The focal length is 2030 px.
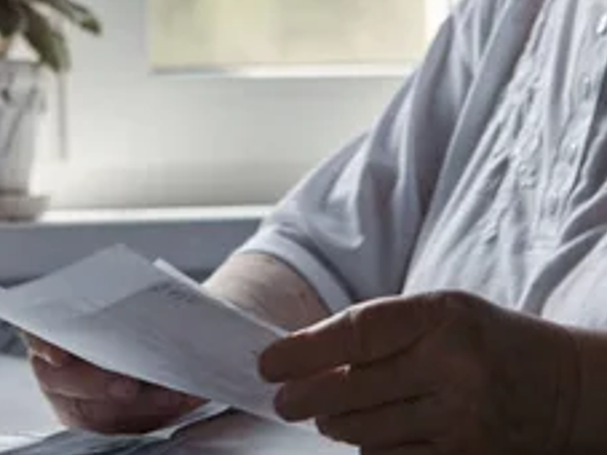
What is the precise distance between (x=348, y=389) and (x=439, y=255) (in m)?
0.48

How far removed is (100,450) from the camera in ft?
3.61

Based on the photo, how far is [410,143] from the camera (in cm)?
164

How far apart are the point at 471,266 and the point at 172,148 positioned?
71cm

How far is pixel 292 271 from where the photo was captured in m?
1.59

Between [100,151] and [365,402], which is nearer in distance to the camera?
[365,402]

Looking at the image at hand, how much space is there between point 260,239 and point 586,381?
0.58 metres

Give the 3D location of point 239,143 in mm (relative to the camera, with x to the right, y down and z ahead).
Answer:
(-68, -89, 2162)

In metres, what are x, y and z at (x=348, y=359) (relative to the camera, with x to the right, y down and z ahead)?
(0.02, 0.07, 1.05)

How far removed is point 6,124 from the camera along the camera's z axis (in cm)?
187

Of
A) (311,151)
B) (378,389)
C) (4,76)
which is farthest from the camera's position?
(311,151)

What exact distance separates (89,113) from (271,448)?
0.97 m

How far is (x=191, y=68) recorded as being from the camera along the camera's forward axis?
7.16 feet

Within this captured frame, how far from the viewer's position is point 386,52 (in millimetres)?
2308

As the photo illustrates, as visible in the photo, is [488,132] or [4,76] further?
[4,76]

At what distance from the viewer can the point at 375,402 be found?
104 centimetres

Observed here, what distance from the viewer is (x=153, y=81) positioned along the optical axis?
2122 millimetres

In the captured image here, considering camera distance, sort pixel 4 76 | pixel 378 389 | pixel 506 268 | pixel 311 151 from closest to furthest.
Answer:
1. pixel 378 389
2. pixel 506 268
3. pixel 4 76
4. pixel 311 151

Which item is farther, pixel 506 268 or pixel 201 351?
pixel 506 268

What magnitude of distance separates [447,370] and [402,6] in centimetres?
131

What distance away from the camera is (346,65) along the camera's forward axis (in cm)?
228

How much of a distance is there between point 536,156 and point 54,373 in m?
0.42

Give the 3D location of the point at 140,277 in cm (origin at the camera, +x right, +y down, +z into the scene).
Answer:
(-9, 3, 107)
